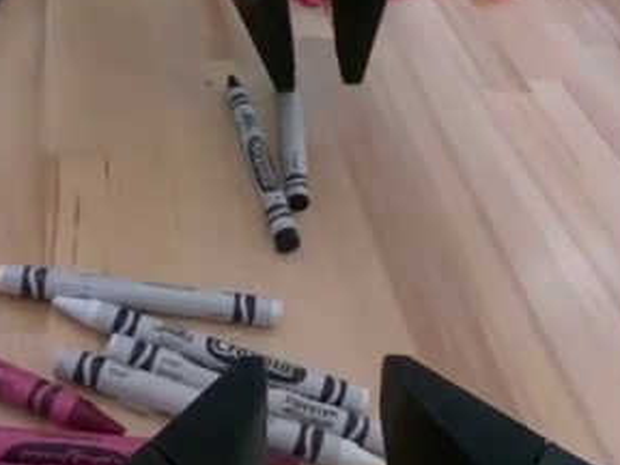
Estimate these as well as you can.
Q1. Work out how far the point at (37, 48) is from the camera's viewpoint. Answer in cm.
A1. About 27.1 cm from the camera.

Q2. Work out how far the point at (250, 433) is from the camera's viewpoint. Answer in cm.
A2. About 7.7 cm from the camera.

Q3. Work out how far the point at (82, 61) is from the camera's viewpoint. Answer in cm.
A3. About 27.3 cm from the camera.

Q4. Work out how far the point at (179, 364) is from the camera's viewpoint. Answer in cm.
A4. About 18.4 cm from the camera.

